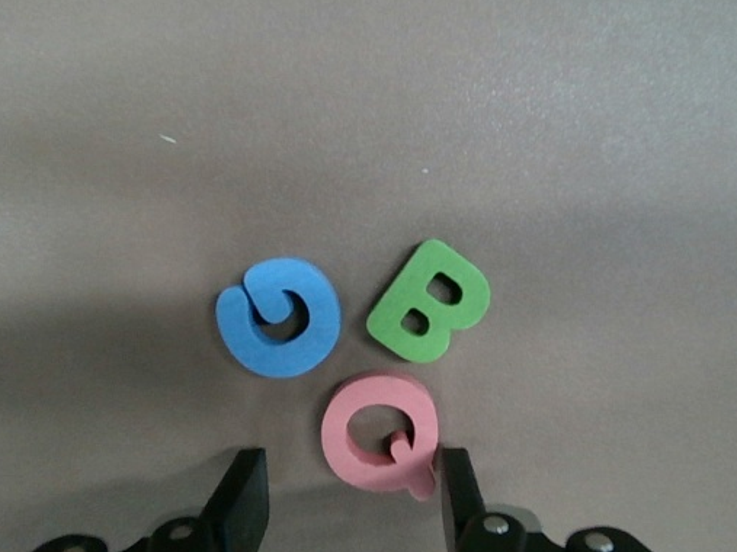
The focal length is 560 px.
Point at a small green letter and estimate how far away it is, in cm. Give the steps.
Location: (407, 302)
Edges: (397, 353), (466, 260)
Span in the image = sqrt((466 - 397)^2 + (353 - 260)^2) = 116 px
Real span ≈ 3.1 cm
Distance from the camera = focal length * real span / span in the image = 560 * 3.1 / 116 = 15.0 cm
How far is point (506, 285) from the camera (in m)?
0.159
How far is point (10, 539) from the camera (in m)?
0.162
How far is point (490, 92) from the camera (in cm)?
15.4
